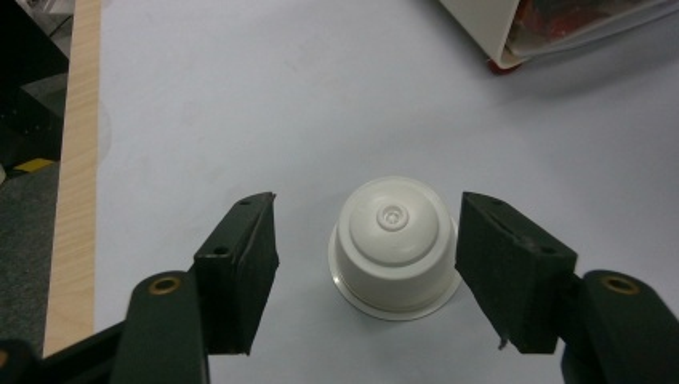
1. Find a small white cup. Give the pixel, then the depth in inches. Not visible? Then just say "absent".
(x=396, y=240), 4.3 inches
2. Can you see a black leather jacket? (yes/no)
No
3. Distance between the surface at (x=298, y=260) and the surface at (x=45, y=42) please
Roughly 60.1 inches
